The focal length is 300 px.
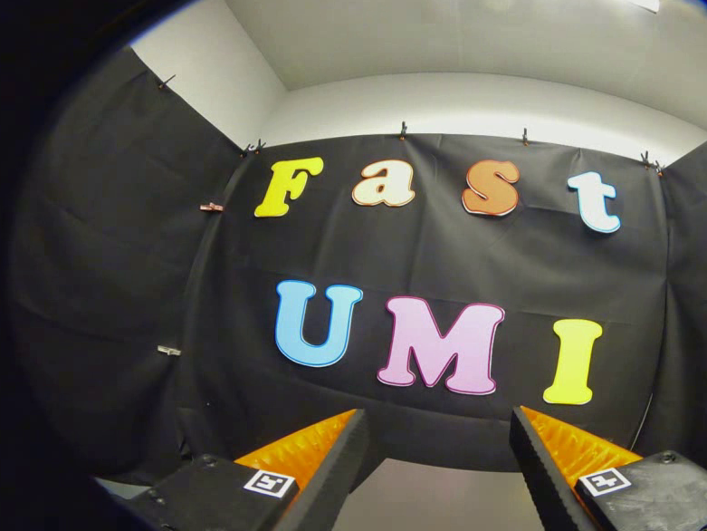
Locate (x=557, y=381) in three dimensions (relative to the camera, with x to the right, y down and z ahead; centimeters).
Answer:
(55.8, 38.0, 63.3)

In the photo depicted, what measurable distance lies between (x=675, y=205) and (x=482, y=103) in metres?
1.38

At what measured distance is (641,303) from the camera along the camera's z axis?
23.85 inches

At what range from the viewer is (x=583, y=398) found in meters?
0.58

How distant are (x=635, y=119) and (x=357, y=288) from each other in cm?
236.5

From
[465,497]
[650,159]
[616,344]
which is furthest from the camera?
[650,159]

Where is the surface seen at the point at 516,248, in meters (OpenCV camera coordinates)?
(0.501, -0.069, 0.824)

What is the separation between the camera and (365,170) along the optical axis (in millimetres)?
1124

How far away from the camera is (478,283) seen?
0.82 metres

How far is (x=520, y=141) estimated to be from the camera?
3.193 ft

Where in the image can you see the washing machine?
(435, 522)

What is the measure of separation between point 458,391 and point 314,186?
1003mm

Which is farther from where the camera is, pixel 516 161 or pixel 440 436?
pixel 516 161

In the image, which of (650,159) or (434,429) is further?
(650,159)

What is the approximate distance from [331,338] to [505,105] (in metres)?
1.86

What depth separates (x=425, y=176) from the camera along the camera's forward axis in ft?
3.38

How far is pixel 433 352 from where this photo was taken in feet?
2.61

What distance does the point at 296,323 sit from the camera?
0.97 metres
